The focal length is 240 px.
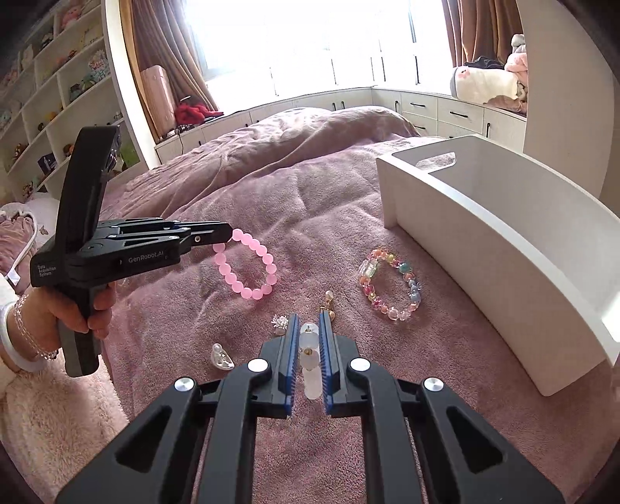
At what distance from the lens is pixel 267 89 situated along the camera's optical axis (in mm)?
1882

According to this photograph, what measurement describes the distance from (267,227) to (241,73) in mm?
2235

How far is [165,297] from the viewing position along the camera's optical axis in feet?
0.879

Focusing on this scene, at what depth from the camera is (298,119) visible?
0.831 meters

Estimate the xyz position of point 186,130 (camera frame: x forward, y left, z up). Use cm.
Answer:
(137.9, 89.5, 92.6)

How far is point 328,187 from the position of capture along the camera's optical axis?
373mm

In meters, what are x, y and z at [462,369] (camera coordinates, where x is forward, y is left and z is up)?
(0.147, -0.123, -0.090)

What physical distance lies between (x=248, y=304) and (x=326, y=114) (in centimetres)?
57.6

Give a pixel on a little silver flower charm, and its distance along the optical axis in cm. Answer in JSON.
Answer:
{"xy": [279, 323], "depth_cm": 22.2}

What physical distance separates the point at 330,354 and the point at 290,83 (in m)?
2.587

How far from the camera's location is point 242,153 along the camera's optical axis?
0.493 m

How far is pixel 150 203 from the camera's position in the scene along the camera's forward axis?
0.454 meters

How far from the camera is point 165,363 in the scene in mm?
199

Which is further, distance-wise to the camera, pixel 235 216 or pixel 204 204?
pixel 204 204

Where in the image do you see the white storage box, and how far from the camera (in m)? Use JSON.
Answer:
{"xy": [503, 248], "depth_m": 0.120}

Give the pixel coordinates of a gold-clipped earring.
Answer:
[328, 304]

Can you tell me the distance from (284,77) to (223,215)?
7.552 feet

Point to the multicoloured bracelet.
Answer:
(389, 285)

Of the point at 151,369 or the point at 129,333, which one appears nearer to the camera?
the point at 151,369

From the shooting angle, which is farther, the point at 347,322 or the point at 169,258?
the point at 347,322

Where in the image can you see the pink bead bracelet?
(248, 264)

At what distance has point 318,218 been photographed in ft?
1.094
